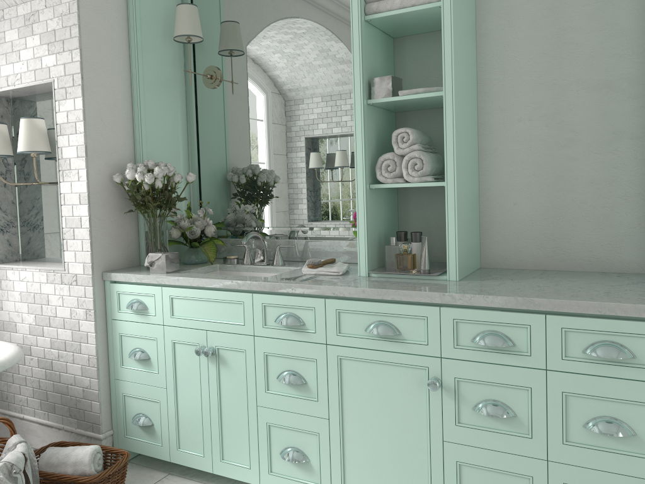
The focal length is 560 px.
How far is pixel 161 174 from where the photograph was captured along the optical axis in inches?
124

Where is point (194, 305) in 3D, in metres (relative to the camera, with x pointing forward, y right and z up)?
(2.93, -0.67, -0.46)

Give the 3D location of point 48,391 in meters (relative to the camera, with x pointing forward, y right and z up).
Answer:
(3.43, -1.68, -1.06)

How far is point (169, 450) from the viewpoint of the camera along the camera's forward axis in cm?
307

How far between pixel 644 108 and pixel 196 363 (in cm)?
251

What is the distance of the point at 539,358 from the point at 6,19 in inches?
138

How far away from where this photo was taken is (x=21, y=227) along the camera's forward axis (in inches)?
147

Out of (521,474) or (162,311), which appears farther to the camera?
(162,311)

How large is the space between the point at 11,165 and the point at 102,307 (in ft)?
4.19

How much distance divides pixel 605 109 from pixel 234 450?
2.47 metres

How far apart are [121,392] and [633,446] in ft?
8.51

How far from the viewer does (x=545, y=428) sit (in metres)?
2.12

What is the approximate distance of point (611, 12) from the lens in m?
2.56

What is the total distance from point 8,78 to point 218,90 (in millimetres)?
1263

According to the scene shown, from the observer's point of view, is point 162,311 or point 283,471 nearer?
point 283,471

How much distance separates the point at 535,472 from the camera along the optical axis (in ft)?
7.05

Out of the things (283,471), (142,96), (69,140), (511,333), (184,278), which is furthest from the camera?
(142,96)

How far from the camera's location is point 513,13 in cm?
277

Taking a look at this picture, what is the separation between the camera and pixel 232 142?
11.9 feet

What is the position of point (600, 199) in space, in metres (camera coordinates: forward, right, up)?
(2.63, 1.31, 0.09)

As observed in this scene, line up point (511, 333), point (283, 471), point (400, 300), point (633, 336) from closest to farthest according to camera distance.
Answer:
point (633, 336), point (511, 333), point (400, 300), point (283, 471)

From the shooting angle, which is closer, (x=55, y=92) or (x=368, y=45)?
(x=368, y=45)

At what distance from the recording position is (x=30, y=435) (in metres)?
3.55
